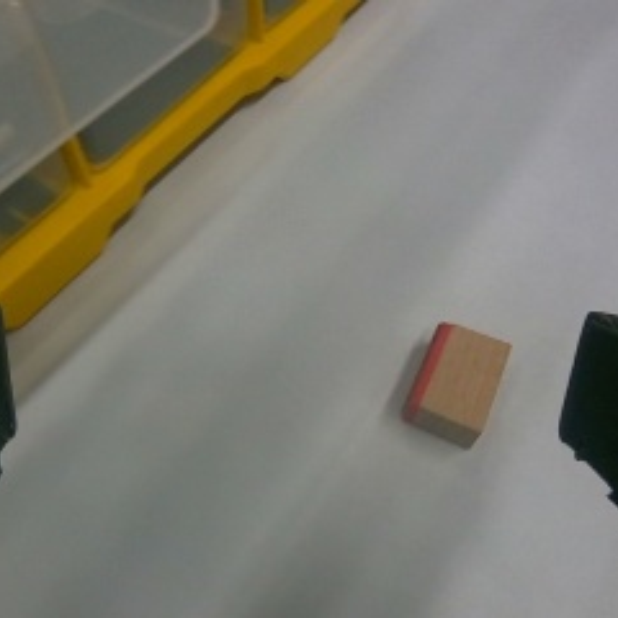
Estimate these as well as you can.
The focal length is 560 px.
How long is the block at pixel (457,382) from one end to the other? 3.8 cm.
In the real world, how wide is the block at pixel (457,382)? 2.4 cm.
Estimate the distance from the camera to the block at pixel (457,382). 18.0 cm.
